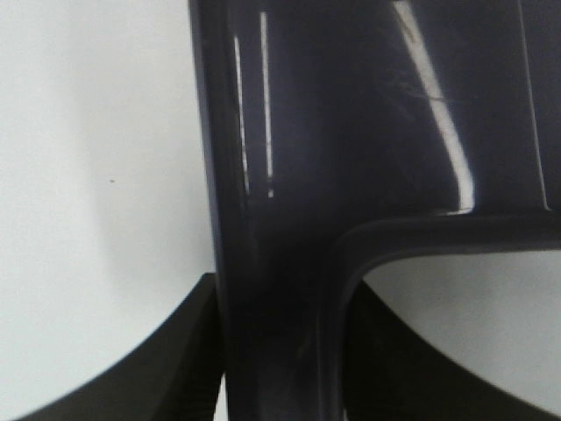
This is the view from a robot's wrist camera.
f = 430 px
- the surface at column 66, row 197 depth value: 5.7 inches
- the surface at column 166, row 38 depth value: 5.1 inches
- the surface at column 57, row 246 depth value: 5.9 inches
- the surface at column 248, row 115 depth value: 4.4 inches
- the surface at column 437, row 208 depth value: 4.5 inches
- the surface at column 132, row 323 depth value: 6.0 inches
